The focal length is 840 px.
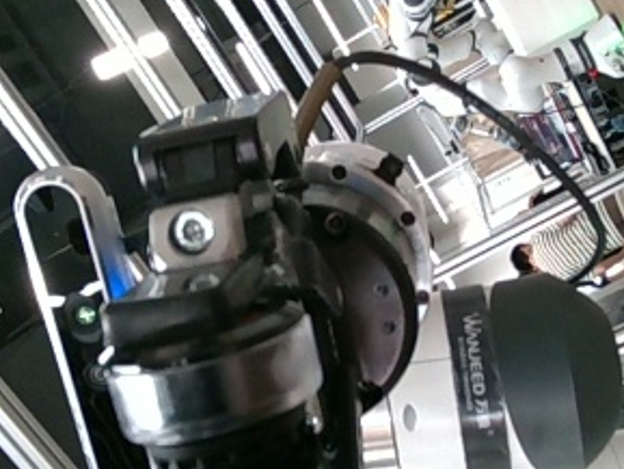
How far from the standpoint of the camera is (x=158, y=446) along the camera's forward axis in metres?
0.158

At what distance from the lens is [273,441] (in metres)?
0.160

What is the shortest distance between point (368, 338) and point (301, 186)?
5.6 centimetres

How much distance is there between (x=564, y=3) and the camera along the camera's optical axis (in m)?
2.915

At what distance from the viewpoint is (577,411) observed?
1.265 ft

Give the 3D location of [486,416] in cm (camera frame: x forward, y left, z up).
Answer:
(39.6, -8.4, -8.7)

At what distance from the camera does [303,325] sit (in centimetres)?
16.4

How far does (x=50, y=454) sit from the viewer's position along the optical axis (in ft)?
3.738

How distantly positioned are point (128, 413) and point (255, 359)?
0.084ft

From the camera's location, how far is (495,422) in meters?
0.396

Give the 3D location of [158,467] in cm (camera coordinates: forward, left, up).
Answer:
(16.2, 2.9, -4.5)

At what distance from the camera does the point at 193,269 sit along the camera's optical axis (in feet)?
0.548

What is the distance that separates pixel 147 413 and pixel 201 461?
0.047ft

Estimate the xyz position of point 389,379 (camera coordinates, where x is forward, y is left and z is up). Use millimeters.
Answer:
(288, -27, -50)

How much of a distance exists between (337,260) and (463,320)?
149mm

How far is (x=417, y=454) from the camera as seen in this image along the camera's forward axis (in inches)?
15.90
